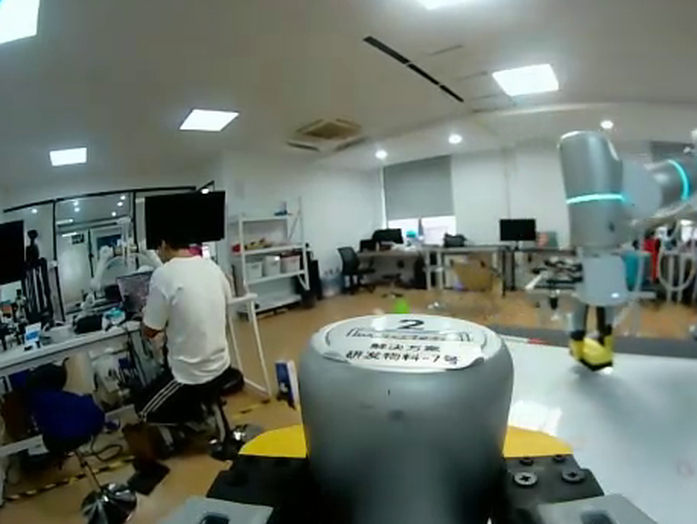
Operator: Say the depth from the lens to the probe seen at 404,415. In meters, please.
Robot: Its depth is about 0.06 m.
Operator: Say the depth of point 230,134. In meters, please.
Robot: Its depth is about 4.02 m.
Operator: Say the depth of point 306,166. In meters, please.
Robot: Its depth is about 5.45 m.
